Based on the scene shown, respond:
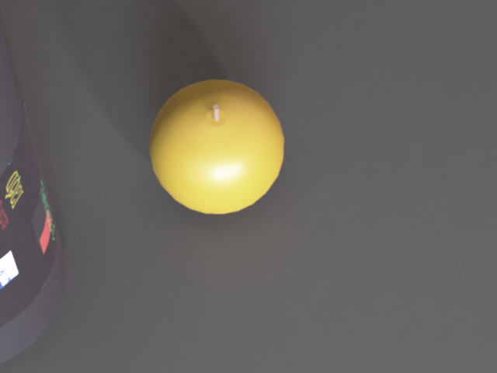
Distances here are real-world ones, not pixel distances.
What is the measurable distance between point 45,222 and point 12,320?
0.162ft

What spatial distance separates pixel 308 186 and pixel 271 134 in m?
0.049

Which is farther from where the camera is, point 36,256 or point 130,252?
point 130,252

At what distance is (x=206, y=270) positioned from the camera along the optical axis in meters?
0.679

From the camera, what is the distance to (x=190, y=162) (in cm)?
64.8

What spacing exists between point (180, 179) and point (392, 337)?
11.7 centimetres

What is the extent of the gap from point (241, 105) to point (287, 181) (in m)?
0.059

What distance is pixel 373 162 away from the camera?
0.702 metres

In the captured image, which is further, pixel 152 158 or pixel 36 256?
pixel 152 158

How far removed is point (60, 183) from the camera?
696 millimetres

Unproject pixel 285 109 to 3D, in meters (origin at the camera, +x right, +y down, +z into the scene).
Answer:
(0.017, -0.036, 0.713)

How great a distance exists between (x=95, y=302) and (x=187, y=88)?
10.4 centimetres

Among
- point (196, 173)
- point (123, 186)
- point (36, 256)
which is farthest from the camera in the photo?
point (123, 186)

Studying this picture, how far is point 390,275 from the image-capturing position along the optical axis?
0.679 metres

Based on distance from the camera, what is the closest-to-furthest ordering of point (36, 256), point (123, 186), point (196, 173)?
point (36, 256) → point (196, 173) → point (123, 186)

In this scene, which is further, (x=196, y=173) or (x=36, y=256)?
(x=196, y=173)

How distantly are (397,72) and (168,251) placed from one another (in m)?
0.141

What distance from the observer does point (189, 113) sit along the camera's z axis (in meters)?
0.651

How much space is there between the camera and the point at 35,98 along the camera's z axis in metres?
0.714

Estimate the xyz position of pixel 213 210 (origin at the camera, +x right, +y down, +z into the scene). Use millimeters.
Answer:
(-15, 11, 665)

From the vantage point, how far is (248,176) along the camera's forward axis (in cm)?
65.1

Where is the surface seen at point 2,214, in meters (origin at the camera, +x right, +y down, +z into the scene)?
(-0.089, 0.010, 0.547)

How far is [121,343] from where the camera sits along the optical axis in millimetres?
664
